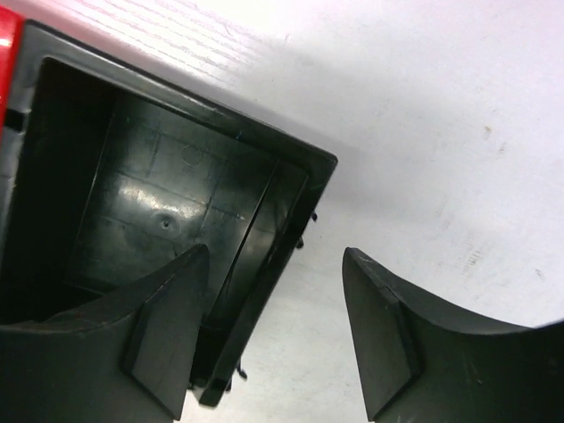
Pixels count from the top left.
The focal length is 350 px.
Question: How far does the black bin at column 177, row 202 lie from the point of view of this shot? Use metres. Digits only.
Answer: 0.219

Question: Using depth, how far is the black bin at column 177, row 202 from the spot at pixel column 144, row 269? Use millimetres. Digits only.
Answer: 53

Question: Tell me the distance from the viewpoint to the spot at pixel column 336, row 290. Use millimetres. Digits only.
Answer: 253

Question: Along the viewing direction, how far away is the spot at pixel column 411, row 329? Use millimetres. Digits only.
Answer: 75

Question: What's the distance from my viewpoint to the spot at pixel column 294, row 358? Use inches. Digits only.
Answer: 10.7

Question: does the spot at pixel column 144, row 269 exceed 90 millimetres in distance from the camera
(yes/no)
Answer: Yes.

